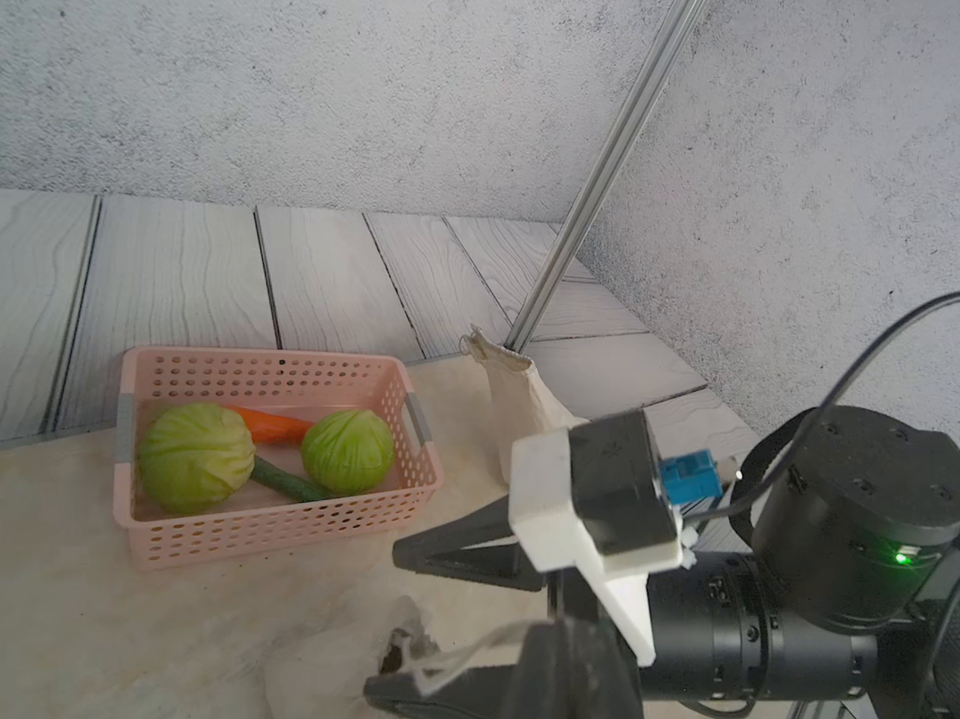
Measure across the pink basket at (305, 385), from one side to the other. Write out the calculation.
True size ≈ 21.0 cm
Edges: (278, 350), (278, 548)
Size in the image = 548 - 350 = 198 px
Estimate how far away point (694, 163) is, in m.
0.83
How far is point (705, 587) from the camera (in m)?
0.21
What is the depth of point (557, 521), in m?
0.14
